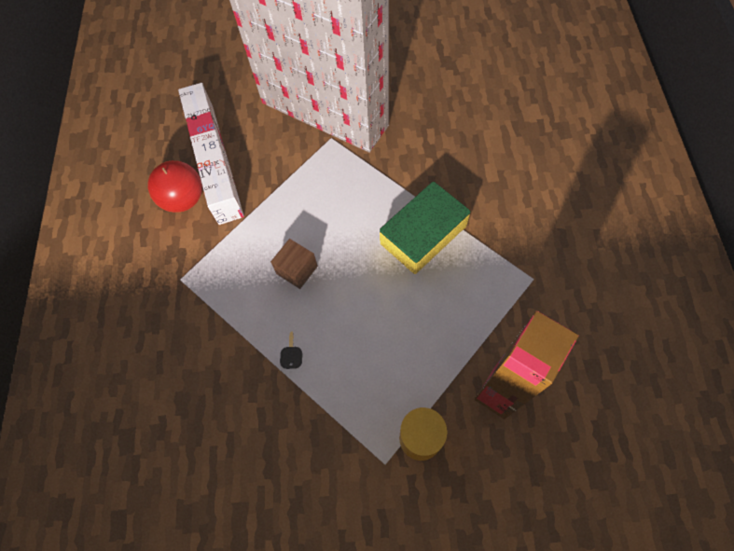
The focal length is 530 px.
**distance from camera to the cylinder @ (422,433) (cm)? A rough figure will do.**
54

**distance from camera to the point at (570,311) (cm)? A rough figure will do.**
66

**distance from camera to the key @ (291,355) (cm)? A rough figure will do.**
64

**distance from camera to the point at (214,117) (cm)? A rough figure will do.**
79

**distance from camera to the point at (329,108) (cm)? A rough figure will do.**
72

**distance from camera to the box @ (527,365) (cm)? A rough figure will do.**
43

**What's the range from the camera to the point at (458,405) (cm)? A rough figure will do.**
62

